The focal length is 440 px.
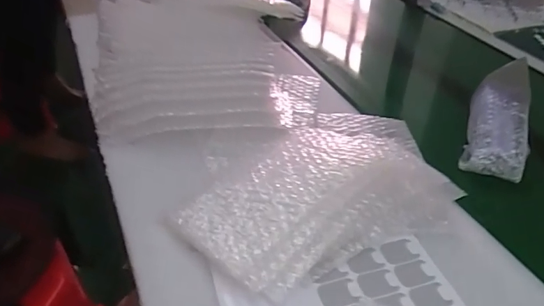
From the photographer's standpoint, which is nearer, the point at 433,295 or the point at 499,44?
the point at 433,295

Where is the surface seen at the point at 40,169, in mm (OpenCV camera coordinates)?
(-834, 61, 1661)

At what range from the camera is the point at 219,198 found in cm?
40.5

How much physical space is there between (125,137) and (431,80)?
0.781 meters

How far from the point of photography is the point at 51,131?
5.869 ft

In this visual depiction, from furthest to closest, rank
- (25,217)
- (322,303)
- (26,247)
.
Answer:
(25,217)
(26,247)
(322,303)

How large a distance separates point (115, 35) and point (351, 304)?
461 mm

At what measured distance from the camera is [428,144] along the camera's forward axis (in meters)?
1.025

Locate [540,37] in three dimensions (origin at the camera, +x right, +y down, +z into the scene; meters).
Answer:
(0.562, -0.243, 0.886)

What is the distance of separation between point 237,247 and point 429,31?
0.846 m

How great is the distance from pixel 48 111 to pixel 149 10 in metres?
1.336

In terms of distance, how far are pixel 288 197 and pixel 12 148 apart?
1.582 m

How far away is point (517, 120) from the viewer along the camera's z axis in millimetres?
515

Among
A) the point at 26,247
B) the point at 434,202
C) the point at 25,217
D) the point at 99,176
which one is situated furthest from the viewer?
the point at 99,176

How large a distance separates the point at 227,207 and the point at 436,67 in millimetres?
792

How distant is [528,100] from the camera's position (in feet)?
1.741

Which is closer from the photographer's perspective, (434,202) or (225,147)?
(434,202)

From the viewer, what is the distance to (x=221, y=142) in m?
0.495

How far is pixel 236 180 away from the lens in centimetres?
41.7

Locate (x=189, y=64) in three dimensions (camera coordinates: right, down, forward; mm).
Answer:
(-101, -109, 560)

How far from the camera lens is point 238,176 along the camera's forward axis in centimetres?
42.4

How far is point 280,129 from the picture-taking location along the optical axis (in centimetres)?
50.2

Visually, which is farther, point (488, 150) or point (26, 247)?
point (26, 247)
